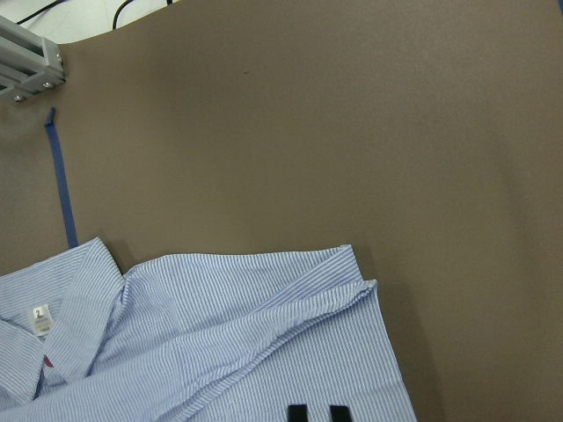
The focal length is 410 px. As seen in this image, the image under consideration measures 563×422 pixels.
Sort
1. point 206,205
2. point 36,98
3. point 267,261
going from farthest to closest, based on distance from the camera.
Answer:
point 36,98
point 206,205
point 267,261

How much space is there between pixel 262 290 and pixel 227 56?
0.598 feet

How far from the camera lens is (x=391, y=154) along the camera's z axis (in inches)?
10.97

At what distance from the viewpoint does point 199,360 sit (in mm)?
304

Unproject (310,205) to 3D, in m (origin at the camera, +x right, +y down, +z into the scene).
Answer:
(0.020, -0.003, 0.292)

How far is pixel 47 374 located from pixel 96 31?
0.38m

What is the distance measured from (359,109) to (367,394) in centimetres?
19.3

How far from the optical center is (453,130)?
269mm

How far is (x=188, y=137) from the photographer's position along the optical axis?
32.3 centimetres

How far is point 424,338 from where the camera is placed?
0.27m

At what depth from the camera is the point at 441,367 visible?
262 millimetres

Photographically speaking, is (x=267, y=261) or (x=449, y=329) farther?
(x=267, y=261)

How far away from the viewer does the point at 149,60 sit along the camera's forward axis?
0.34 metres

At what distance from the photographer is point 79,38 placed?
1.589 ft

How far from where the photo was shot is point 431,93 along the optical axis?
0.27 m

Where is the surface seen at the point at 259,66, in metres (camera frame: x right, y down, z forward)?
(-0.017, -0.109, 0.310)

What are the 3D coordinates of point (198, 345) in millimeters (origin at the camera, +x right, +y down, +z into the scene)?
(-63, 102, 305)

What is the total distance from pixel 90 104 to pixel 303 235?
21.9 centimetres

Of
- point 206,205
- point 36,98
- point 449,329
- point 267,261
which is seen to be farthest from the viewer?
point 36,98

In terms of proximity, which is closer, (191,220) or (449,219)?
(449,219)

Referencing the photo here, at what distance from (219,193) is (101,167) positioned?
0.364 ft

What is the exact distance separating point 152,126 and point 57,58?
10.4cm

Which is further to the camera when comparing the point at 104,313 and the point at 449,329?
the point at 104,313
